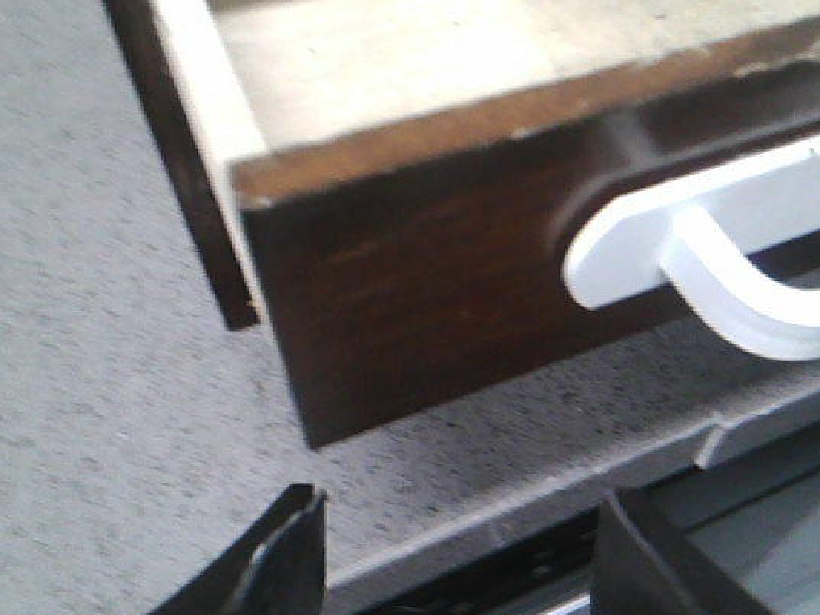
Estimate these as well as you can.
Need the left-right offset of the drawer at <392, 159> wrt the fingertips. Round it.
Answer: Left by 1 centimetre.
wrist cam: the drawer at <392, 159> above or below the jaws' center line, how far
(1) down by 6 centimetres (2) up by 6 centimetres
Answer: 2
